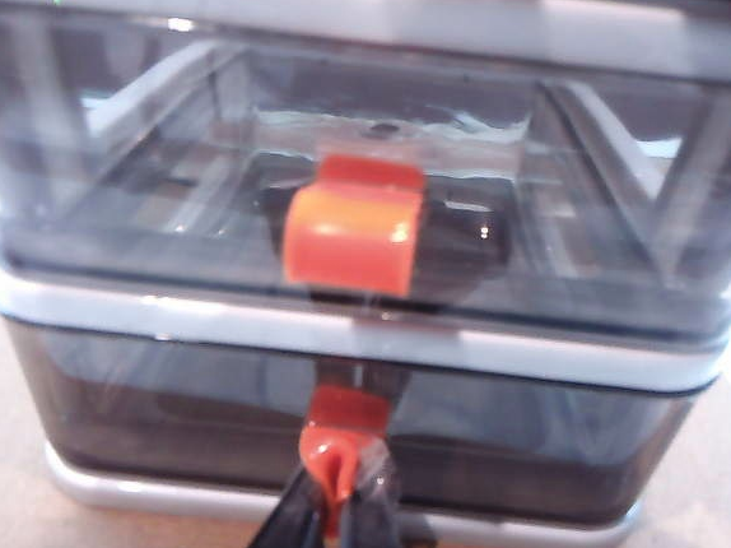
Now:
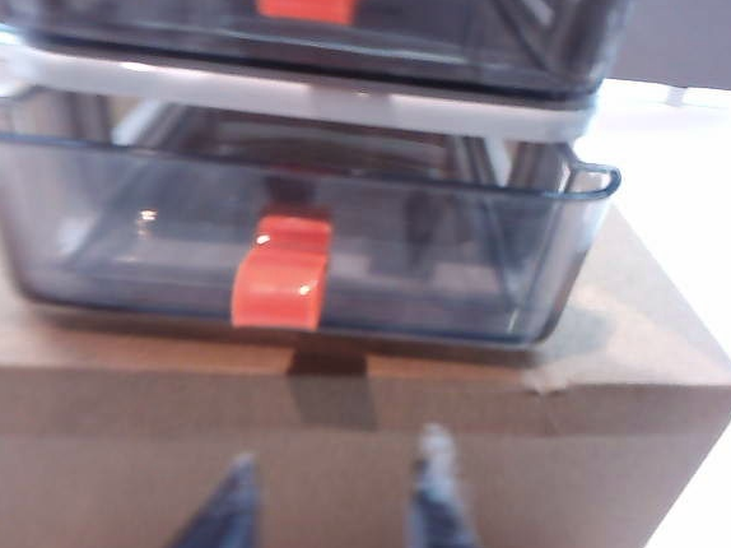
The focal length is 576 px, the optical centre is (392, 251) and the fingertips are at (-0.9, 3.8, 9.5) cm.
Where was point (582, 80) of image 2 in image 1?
[709, 315]
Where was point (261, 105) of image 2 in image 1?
[290, 340]
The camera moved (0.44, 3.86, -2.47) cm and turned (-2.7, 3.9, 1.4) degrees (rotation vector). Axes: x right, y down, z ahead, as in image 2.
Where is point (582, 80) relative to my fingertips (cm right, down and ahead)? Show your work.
In image 1: (709, 315)
Lens distortion: small
Corrected for the turn = (709, 315) rotated by (2.7, -3.9, -1.4) degrees = (660, 279)
Disparity in y = 279 − 80 = 199 px
Pixels from centre = 279 − 251 = 28 px
Depth = (focal length × move down − pixels from centre × move ahead) / disparity = (576 × 3.86 − 28 × (-2.47)) / 199 = (2223.36 − (-69.16)) / 199 = 2292.52 / 199 = 11.5 cm
Right of the camera = (x − centre x) × depth / focal length = (582 − 392) × 11.5 / 576 = 3.8 cm
Down from the camera = (y − centre y) × depth / focal length = (80 − 251) × 11.5 / 576 = -3.4 cm
Offset = (right, down, depth) − fingertips = (3.8, -3.4, 11.5) − (-0.9, 3.8, 9.5) = (4.7, -7.2, 2.0) cm
Between the fingers? no
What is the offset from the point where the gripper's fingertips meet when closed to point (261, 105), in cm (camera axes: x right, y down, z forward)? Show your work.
In image 1: (290, 340)
Lens distortion: small
Corrected for the turn = (290, 340) rotated by (2.7, -3.9, -1.4) degrees = (252, 316)
Disparity in y = 316 − 105 = 211 px
Pixels from centre = 316 − 251 = 65 px
Depth = (focal length × move down − pixels from centre × move ahead) / disparity = (576 × 3.86 − 65 × (-2.47)) / 211 = (2223.36 − (-160.55)) / 211 = 2383.91 / 211 = 11.3 cm
Right of the camera = (x − centre x) × depth / focal length = (261 − 392) × 11.3 / 576 = -2.6 cm
Down from the camera = (y − centre y) × depth / focal length = (105 − 251) × 11.3 / 576 = -2.9 cm
Offset = (right, down, depth) − fingertips = (-2.6, -2.9, 11.3) − (-0.9, 3.8, 9.5) = (-1.7, -6.7, 1.8) cm
Between the fingers? no
